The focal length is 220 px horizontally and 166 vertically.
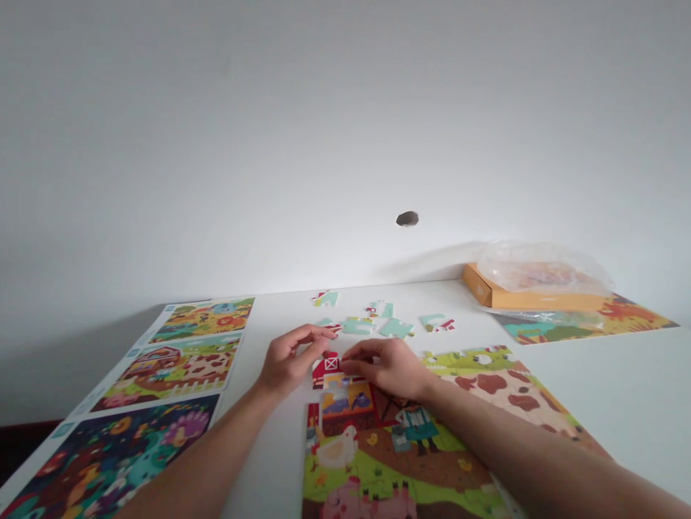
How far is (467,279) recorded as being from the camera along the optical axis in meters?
0.49

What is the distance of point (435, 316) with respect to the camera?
419mm

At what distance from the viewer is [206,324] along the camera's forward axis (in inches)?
17.69

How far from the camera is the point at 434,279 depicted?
1.708ft

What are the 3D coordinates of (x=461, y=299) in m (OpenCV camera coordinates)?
(0.249, 0.113, 0.455)

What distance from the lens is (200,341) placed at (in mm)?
412

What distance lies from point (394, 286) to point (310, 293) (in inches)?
7.76

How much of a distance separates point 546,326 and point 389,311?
0.934ft

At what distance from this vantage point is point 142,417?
0.31 metres

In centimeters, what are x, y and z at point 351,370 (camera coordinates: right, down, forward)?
(1.0, 19.1, 29.7)

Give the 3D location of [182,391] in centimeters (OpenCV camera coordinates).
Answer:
(-21.8, 23.5, 33.3)

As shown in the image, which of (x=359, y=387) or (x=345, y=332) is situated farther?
(x=345, y=332)

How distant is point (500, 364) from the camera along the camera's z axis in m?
0.31

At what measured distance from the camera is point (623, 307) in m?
0.39

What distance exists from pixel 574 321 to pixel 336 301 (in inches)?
17.83

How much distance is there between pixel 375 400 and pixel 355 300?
0.764 feet

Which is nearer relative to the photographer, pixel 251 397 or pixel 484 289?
pixel 251 397

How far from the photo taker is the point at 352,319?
43.3 centimetres

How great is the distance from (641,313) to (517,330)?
0.860 feet

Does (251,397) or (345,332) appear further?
(345,332)

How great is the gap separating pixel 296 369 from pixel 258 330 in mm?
189
